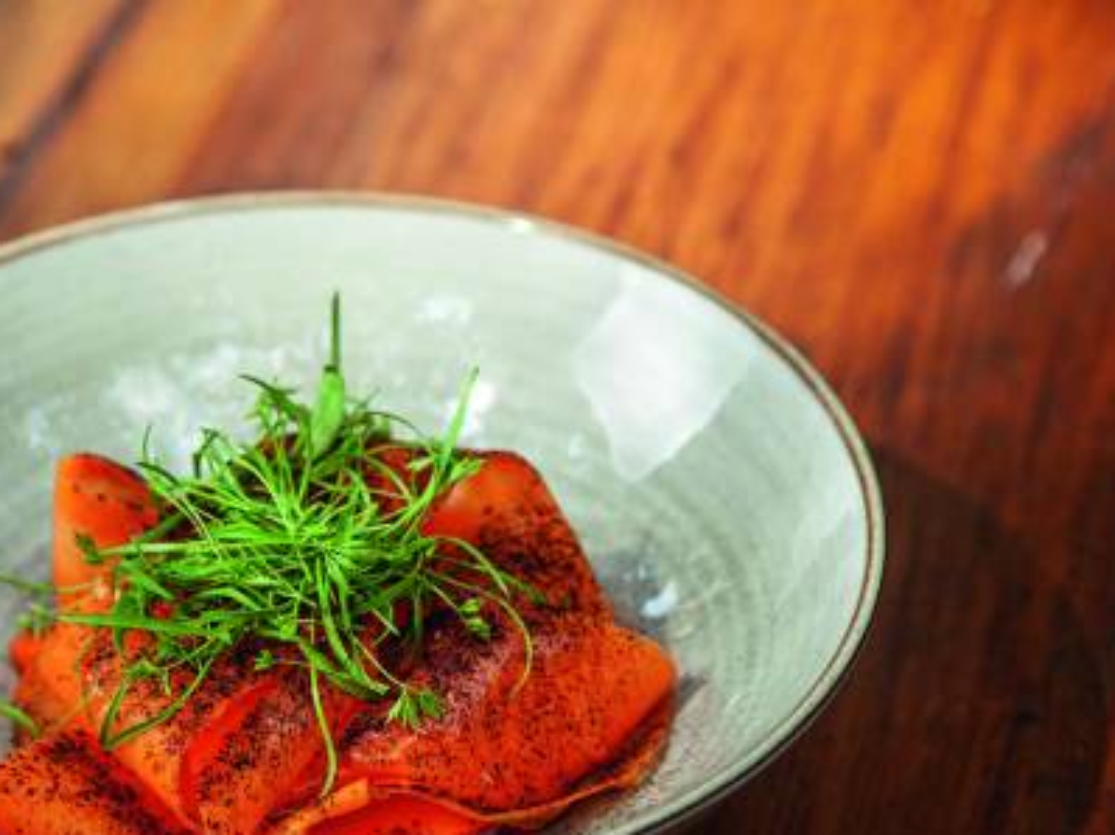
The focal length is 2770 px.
is the green herb garnish at 301,556 thinner than 0.038m across Answer: no
What's nearer the camera in this picture, the green herb garnish at 301,556 or the ceramic bowl at 163,354? Answer: green herb garnish
How far apart are the orange carrot slice at 82,813 and the green herb garnish at 301,556 in real space, point to point (metres)? Digits only. Answer: 0.064
